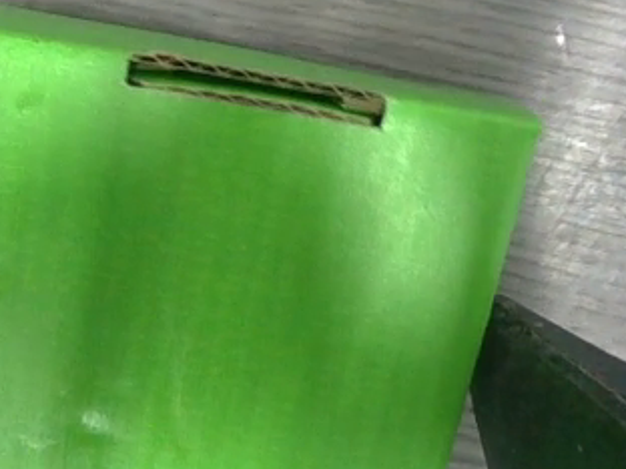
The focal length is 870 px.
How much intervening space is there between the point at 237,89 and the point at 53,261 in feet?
0.12

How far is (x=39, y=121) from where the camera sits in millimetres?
112

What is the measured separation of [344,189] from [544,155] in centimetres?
4.4

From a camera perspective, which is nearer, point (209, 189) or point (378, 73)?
point (209, 189)

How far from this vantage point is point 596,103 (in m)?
0.14

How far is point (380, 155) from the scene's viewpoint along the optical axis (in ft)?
0.39

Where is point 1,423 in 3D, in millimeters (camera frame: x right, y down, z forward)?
(-46, 28, 124)

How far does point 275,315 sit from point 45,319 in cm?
3.3

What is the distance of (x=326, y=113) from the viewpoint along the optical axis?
0.12 metres

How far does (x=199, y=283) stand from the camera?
0.12m

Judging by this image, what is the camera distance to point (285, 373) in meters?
0.13

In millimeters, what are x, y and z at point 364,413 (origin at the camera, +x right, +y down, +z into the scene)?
(7, 26, 130)

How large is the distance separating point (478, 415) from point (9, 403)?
77 mm

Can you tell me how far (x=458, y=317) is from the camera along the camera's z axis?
127 mm

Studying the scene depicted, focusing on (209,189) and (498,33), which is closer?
(209,189)

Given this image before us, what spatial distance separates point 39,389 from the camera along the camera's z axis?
12.3 centimetres

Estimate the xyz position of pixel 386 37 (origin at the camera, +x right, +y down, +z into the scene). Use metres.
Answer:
(0.012, -0.032, 0.141)

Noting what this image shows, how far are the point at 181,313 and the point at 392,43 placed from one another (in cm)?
5.6

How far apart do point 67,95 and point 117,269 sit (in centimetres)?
2.5

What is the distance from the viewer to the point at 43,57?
110 millimetres

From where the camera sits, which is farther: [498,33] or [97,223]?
[498,33]
